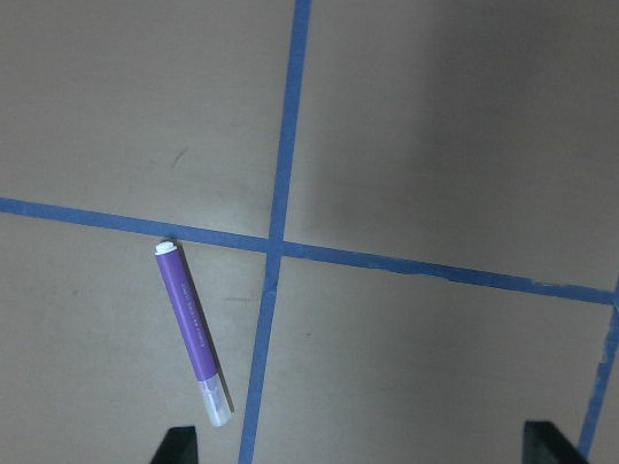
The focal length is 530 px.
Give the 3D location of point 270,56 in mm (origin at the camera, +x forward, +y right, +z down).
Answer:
(342, -25, -112)

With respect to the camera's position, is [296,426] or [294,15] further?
[296,426]

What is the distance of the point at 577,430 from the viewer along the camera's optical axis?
377 millimetres

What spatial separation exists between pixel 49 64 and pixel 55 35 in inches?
0.75

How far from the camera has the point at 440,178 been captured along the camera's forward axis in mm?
351

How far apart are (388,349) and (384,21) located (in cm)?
21.8

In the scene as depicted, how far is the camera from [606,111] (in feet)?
1.119

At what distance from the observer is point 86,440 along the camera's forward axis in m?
0.390

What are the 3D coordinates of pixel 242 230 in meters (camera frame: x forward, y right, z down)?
(0.361, -0.045, -0.001)

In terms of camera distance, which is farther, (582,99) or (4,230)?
(4,230)

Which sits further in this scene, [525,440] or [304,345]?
[304,345]

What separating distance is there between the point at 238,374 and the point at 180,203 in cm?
12.7

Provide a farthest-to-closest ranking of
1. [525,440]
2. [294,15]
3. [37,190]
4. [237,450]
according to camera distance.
[237,450] → [37,190] → [294,15] → [525,440]

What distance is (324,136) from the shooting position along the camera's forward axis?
13.75 inches

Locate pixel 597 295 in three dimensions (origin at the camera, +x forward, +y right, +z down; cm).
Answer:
(36.1, 19.7, 4.4)

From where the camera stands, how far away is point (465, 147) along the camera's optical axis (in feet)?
1.140

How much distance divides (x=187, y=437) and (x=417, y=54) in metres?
0.280

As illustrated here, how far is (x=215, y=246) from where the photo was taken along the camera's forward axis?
36.3cm

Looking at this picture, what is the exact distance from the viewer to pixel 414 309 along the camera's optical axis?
36.6 cm

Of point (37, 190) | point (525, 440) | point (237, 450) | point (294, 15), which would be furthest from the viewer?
point (237, 450)

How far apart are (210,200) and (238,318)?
0.084 m

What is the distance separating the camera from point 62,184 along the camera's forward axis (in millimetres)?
360

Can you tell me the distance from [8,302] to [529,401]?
0.375 metres
